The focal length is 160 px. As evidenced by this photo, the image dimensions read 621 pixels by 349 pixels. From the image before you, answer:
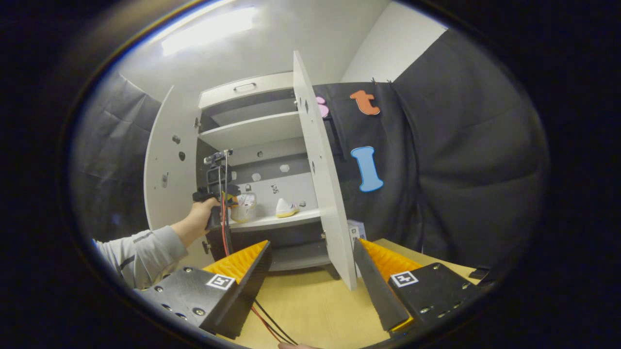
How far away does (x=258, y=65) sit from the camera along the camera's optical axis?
1.256 meters

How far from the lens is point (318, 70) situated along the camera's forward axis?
159.2 cm

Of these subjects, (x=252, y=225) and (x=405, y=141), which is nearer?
(x=252, y=225)

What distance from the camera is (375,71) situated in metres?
1.118

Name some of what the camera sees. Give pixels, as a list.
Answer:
- tabletop (310, 300)

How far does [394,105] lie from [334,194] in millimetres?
1130

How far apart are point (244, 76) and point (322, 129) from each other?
188.6cm

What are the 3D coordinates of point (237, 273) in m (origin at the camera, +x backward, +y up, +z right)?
(-0.081, -0.077, -0.052)

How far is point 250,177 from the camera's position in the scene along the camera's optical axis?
0.799 m

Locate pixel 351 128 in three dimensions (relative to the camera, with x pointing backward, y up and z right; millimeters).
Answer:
(-957, 371, 263)

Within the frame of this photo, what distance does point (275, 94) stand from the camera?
64.6cm

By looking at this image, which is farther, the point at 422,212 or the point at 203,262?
the point at 422,212

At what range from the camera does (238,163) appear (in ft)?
2.633

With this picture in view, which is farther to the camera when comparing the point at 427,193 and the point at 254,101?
the point at 427,193

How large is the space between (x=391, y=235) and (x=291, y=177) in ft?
2.605

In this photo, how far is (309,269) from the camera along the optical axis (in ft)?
2.016

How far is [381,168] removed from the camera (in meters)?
0.923

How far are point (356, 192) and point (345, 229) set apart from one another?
687 millimetres
